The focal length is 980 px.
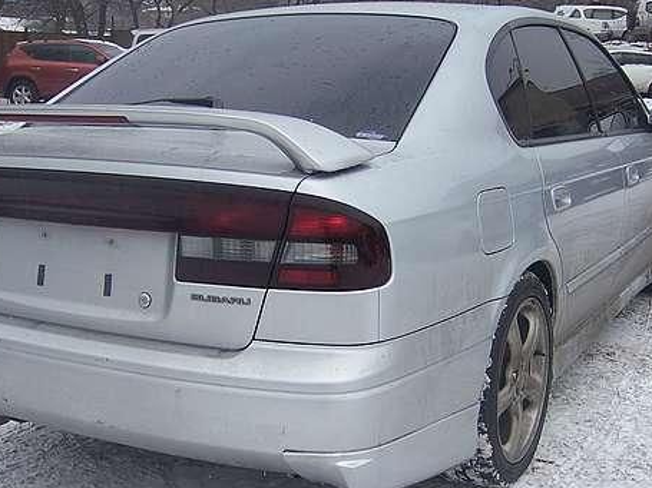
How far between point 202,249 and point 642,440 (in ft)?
6.54

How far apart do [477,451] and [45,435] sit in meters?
1.61

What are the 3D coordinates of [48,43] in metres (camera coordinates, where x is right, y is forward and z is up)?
(-6.22, 22.08, 4.48)

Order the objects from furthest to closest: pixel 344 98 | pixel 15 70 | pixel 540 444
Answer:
pixel 15 70 > pixel 540 444 > pixel 344 98

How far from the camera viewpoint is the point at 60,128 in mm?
3061

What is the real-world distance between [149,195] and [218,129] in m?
0.38

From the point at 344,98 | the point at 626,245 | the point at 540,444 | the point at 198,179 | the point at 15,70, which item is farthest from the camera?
the point at 15,70

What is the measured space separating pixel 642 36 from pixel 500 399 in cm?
4006

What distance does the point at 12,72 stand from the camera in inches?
870

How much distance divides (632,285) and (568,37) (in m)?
1.33

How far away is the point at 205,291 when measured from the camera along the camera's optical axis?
240cm

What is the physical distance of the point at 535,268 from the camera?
3.24m

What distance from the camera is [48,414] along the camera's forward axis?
262 cm

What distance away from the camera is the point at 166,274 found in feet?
8.00

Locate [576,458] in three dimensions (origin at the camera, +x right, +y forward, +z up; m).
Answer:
(0.87, 3.40, -0.75)

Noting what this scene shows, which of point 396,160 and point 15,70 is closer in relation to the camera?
point 396,160

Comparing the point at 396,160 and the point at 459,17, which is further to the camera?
the point at 459,17

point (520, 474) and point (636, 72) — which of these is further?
point (636, 72)

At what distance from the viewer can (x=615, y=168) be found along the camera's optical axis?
4.05 metres

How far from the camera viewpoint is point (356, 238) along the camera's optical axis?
2345 mm

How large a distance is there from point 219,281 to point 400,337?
464mm

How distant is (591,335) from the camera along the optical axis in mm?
4075

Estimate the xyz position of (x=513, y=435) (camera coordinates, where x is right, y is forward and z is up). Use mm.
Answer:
(611, 3177, -624)
